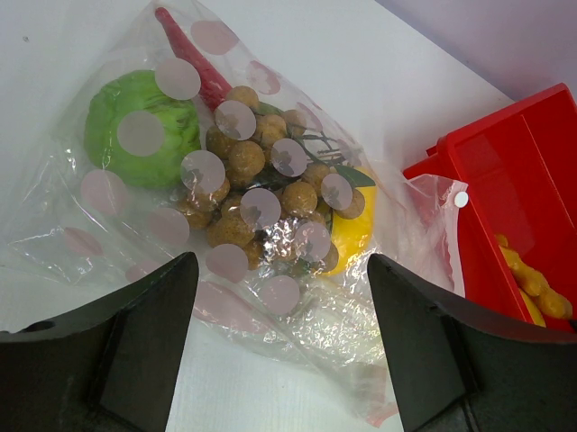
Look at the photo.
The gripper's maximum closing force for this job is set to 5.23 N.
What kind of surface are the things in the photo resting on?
They are resting on a plain white surface.

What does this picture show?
It shows a clear dotted plastic bag holding imitation-looking produce, beside a red bin and between two dark gripper fingers.

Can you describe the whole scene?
A clear plastic bag with pale pinkish dots lies on a white surface, with a bunch of brown round fruit, a green round item, a long red item and something yellow under or inside it. To the right is a red plastic bin with yellow items in it. Two dark gripper fingers reach in from the bottom of the view.

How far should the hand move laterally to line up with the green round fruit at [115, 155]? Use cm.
Left 9.9 cm

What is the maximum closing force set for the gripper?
5.23 N

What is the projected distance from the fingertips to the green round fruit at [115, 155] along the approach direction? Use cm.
7.6 cm

